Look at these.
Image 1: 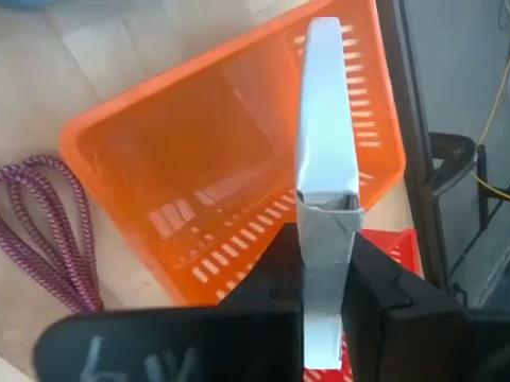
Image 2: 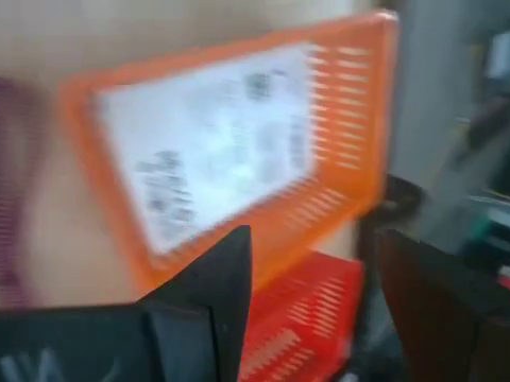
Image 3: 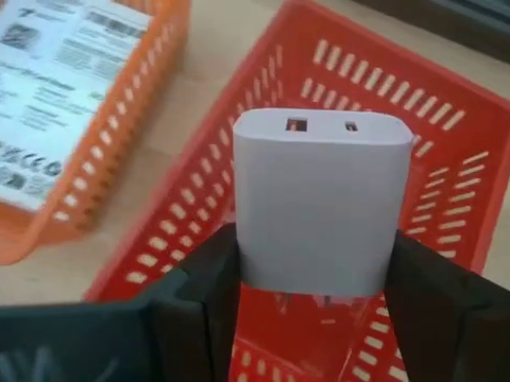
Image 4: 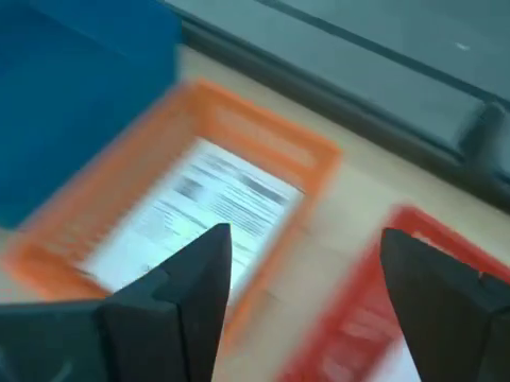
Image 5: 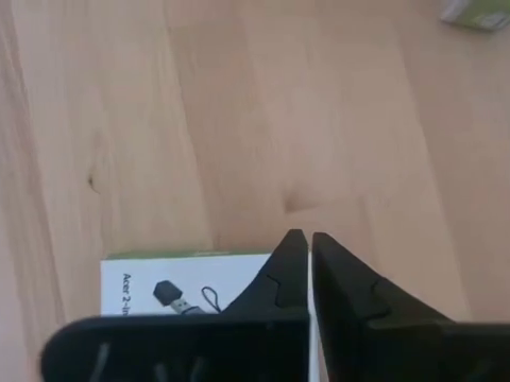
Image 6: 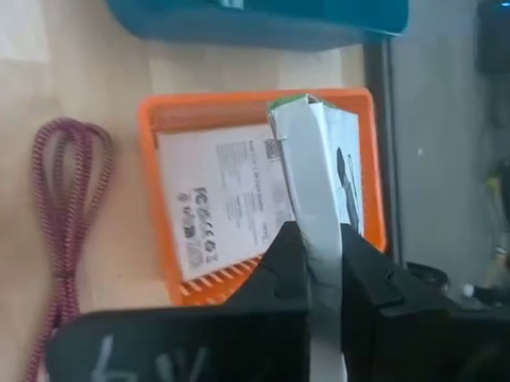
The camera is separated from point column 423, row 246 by 195.8 cm.
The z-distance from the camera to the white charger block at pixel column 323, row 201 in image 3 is 7.9 cm.
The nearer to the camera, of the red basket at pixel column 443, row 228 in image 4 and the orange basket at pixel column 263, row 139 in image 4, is the red basket.
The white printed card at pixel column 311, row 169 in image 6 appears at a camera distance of 8.1 cm.
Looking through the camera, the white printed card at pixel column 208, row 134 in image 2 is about 16.8 cm away.
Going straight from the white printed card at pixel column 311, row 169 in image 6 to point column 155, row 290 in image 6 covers 16.1 cm.
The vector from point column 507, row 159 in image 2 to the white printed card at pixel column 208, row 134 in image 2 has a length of 457.2 cm.
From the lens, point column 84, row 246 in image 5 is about 21.6 cm away.
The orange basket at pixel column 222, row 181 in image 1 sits 20.1 cm from the camera.
